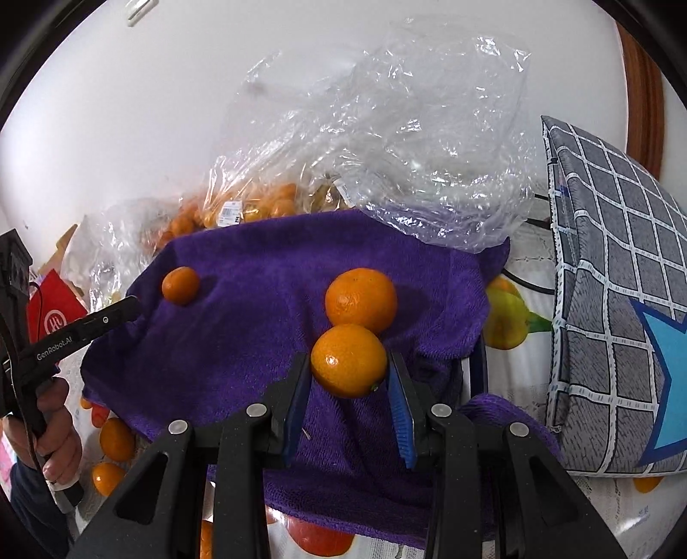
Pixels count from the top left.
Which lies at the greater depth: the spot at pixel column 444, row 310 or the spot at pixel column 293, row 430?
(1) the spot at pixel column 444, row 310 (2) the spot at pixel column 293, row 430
1
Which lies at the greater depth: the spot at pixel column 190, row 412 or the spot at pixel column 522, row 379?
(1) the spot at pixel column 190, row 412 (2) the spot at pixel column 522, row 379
1
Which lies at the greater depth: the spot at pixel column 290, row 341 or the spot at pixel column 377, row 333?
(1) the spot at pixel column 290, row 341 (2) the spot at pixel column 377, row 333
1
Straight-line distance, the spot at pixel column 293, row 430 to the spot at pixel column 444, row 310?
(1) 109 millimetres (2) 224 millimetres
1
